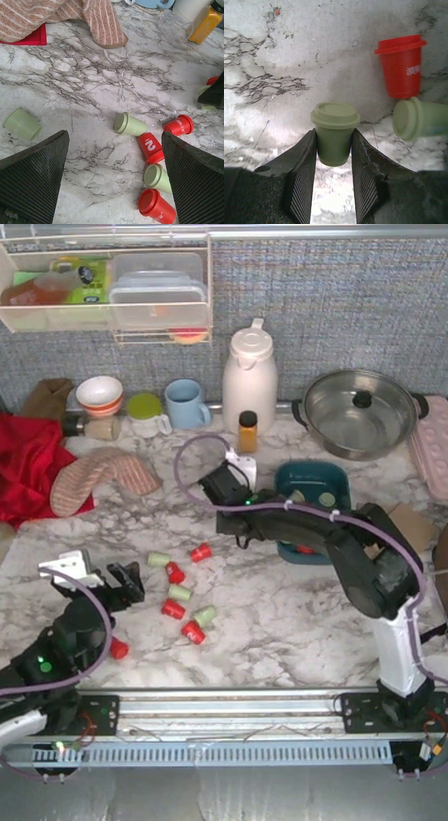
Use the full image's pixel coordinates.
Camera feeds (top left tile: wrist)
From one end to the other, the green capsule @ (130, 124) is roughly 5 cm.
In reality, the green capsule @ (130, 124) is 3 cm wide.
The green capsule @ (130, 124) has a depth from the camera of 27 cm.
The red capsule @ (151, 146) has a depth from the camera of 27 cm.
